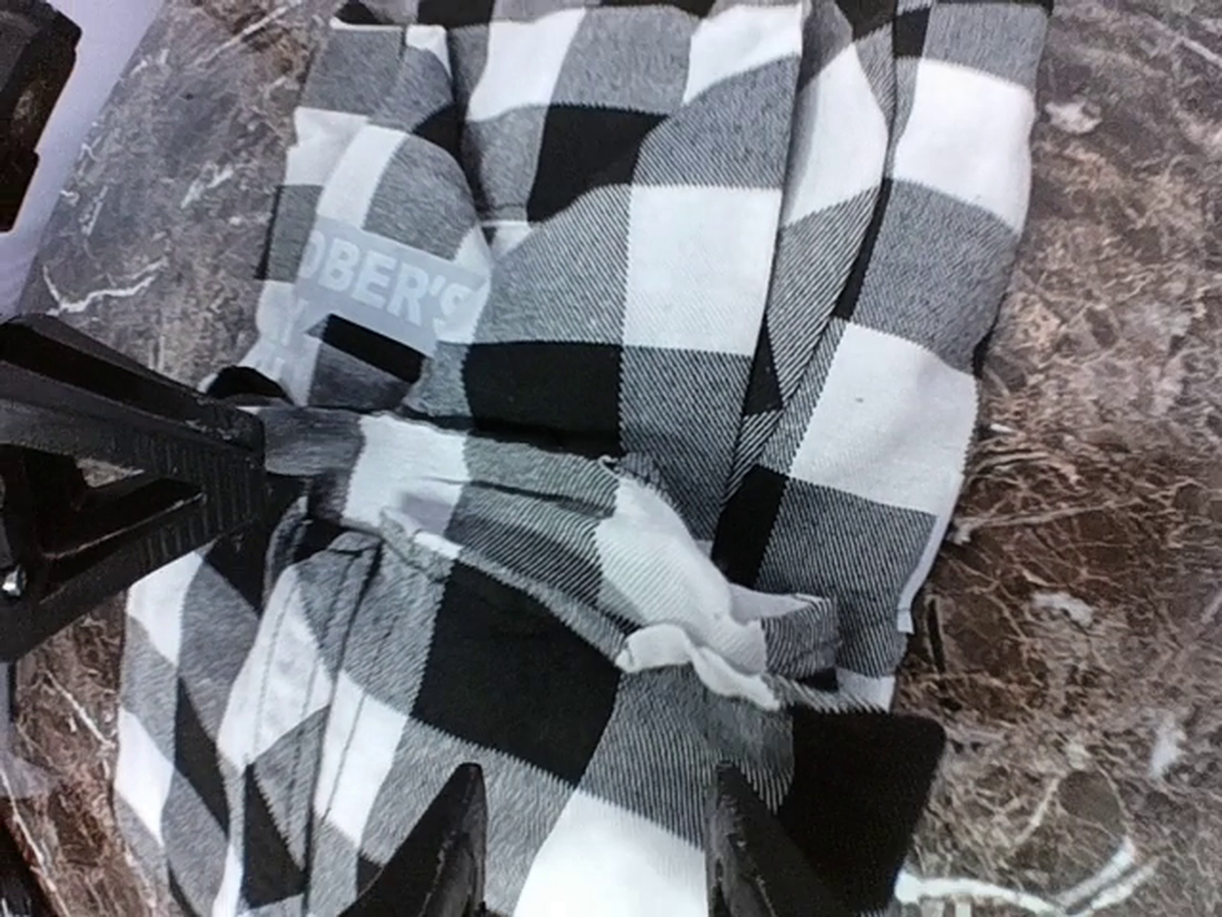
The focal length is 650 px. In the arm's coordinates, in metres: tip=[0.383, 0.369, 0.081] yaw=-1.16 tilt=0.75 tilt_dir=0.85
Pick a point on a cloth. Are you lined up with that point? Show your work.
Cloth: at (684, 249)
Where the gripper would land if it went straight down: (644, 757)
Gap right in the image ≈ 0.011 m
Gap up in the image ≈ 0.103 m
Image right, in the arm's axes = (cos(yaw), sin(yaw)) = (cos(-1.16), sin(-1.16)) = (0.399, -0.917)
Image up, in the arm's axes = (-sin(yaw), cos(yaw)) = (0.917, 0.399)
Move = gap right × image right + gap up × image up = 0.011 × (0.399, -0.917) + 0.103 × (0.917, 0.399) = (0.099, 0.031) m
New position = tip + move = (0.383, 0.369) + (0.099, 0.031) = (0.482, 0.400) m
Length of the move = √(0.099² + 0.031²) = 0.104 m
Lined up (within 0.02 m)? 0.104 ≥ 0.02, so no
